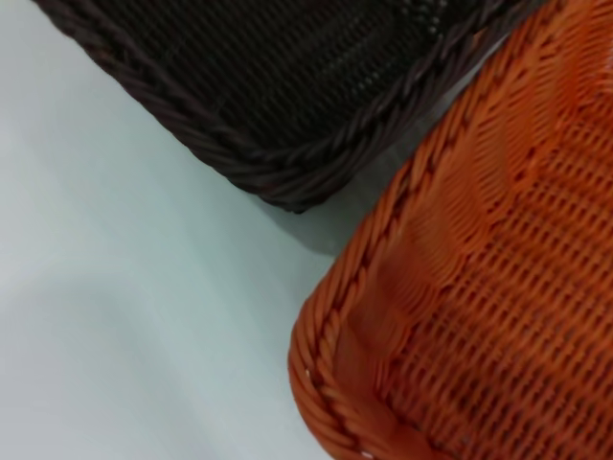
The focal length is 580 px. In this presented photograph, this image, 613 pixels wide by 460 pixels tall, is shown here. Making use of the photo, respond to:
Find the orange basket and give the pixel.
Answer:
[478, 315]

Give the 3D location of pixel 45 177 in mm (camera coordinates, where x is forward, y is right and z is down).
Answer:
(298, -136, -27)

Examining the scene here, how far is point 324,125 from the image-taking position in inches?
12.04

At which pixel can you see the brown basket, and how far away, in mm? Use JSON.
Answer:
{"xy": [286, 86], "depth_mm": 315}

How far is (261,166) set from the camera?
20.3cm

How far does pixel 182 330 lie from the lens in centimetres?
27.5

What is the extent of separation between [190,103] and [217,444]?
14.8 cm

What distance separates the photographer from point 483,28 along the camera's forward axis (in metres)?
0.229

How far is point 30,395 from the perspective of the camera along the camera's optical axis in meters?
0.260

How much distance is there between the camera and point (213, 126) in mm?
207

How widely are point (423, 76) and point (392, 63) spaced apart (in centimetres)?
11.2

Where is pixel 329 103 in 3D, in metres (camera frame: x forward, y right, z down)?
(0.312, 0.009, -0.069)

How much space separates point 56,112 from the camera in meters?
0.312

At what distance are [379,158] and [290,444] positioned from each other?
5.99 inches

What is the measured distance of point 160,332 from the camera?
274mm

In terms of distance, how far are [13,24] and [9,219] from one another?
0.394 ft
